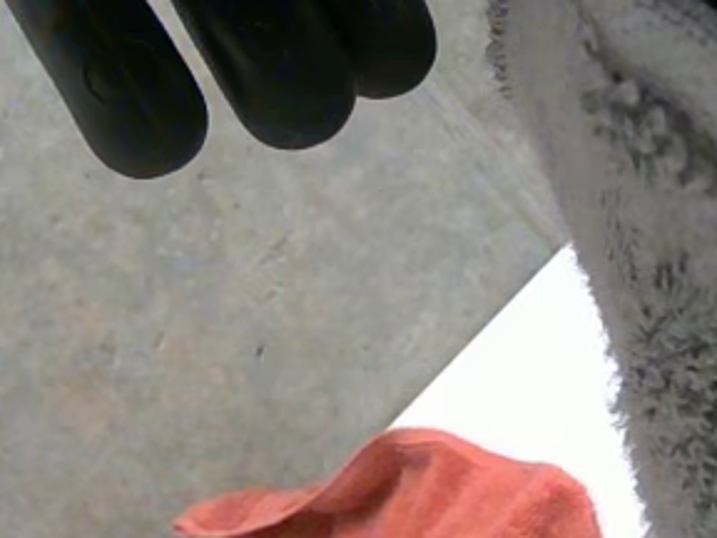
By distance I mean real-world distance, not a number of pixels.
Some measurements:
| straight-line distance pixel (339,257) to pixel (426,290) | 0.07m |
| straight-line distance pixel (70,155) to pixel (583,504) | 0.38m |
| straight-line distance pixel (33,98) to pixel (38,511) | 0.26m |
